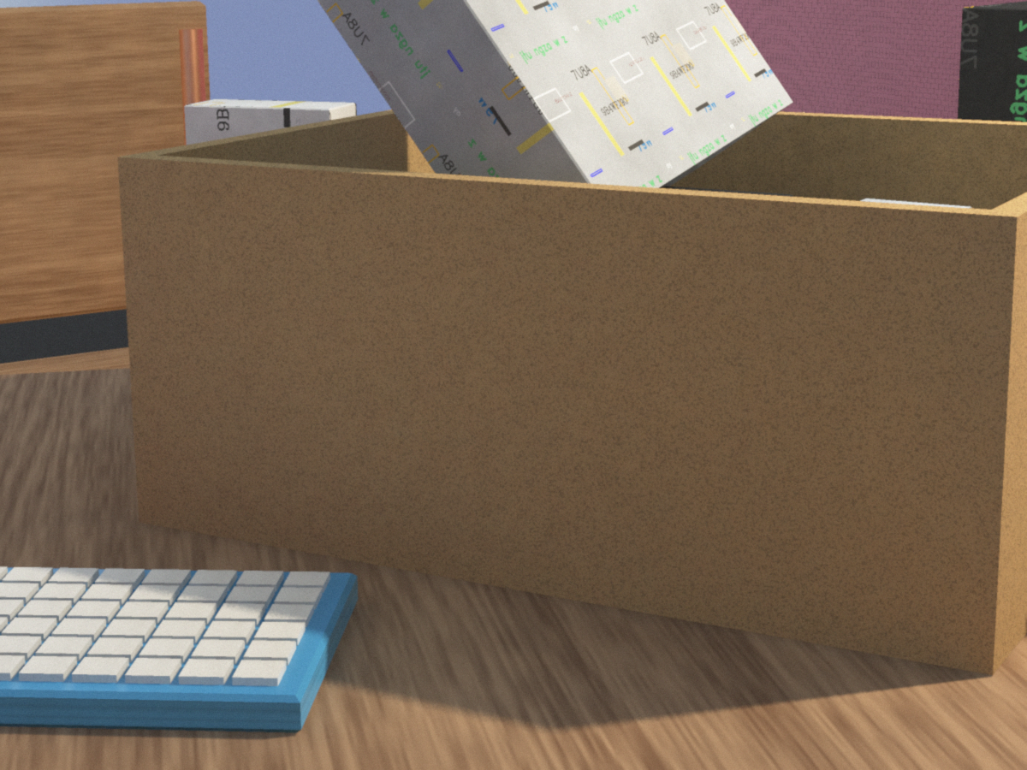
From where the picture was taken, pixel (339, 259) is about 813 mm away.
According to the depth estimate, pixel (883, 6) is 4926 mm from the camera.
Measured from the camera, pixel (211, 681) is 675 mm away.
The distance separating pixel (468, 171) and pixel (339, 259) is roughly 66 mm.
